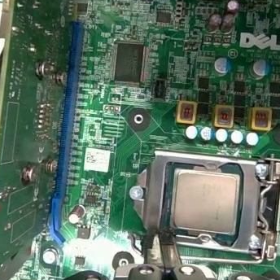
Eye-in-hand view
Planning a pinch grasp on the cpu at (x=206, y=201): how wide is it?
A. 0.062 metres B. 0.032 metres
B
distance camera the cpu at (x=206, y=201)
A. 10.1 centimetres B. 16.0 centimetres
B
